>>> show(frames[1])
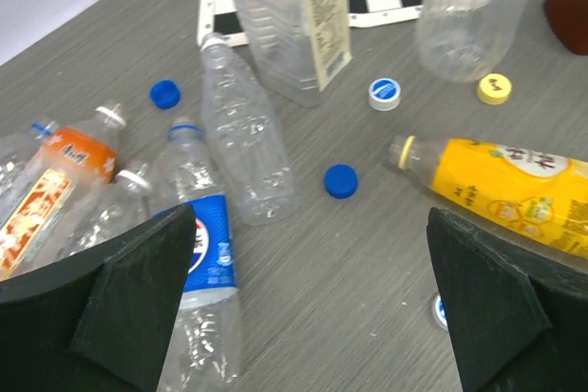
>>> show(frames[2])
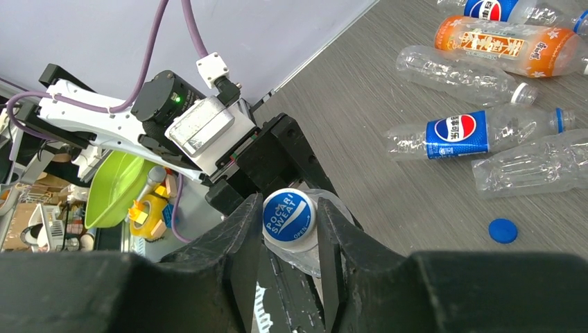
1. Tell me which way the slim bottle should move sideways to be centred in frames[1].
Right.
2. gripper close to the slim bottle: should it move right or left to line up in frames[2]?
Right.
